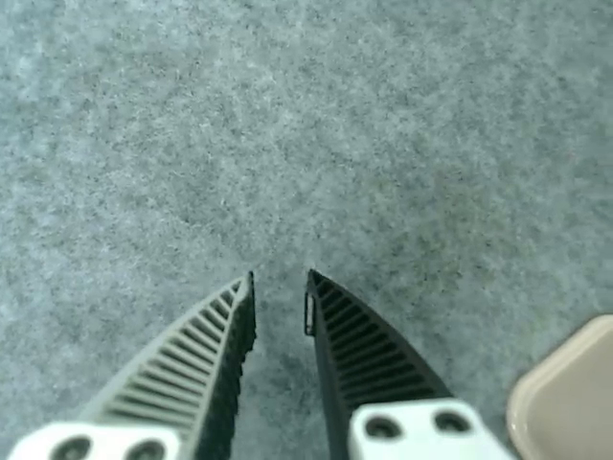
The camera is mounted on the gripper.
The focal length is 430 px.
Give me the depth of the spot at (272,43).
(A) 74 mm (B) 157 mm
B
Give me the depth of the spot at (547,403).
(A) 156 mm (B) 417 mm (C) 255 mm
A
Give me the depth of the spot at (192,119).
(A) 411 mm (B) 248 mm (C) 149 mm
C
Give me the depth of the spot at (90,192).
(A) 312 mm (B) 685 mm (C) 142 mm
C
